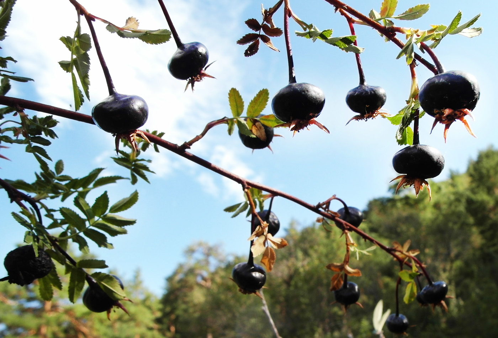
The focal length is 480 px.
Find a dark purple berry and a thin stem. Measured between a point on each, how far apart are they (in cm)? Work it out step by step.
Dark purple berry: at (449, 97), depth ≈ 9.7 cm
Thin stem: at (100, 56), depth ≈ 11.0 cm
Offset in the image plane ≈ 7.6 cm
Depth offset = 11.0 − 9.7 = 1.3 cm
Straight-line distance = √(offset in the image plane² + depth offset²) = √(7.6² + 1.3²) = 7.7 cm
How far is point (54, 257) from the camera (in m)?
0.138
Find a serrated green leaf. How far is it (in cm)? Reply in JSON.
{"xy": [75, 284], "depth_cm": 14.0}
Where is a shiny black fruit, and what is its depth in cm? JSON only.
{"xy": [419, 161], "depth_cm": 10.8}
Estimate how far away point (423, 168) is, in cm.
10.7
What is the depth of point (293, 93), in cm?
11.0
